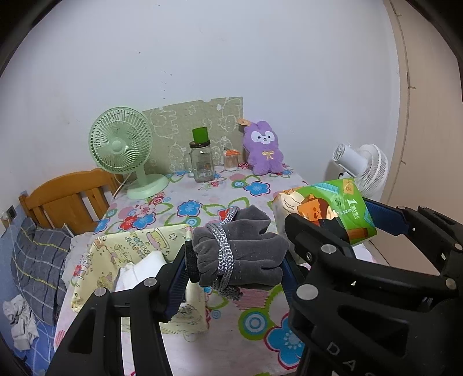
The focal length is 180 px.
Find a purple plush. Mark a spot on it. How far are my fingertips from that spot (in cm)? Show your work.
Where the fingertips would meet: pixel (232, 248), depth: about 13.1 cm
Purple plush: pixel (261, 140), depth: about 62.0 cm
Ahead = object depth - fingertip depth = 62.0 - 13.1 = 48.9 cm
Right of the fingertips: about 10.2 cm
Down from the fingertips: about -26.1 cm
Distance = sqrt(ahead^2 + right^2 + down^2) = sqrt(48.9^2 + 10.2^2 + (-26.1)^2) = 56.4 cm
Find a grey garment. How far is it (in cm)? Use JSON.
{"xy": [259, 251], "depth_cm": 9.5}
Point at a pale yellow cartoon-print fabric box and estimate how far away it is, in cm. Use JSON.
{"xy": [110, 252], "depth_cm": 28.1}
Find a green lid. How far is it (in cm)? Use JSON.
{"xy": [200, 133], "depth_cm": 54.3}
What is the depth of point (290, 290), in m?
0.078
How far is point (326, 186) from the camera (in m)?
0.119
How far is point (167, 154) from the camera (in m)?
0.686
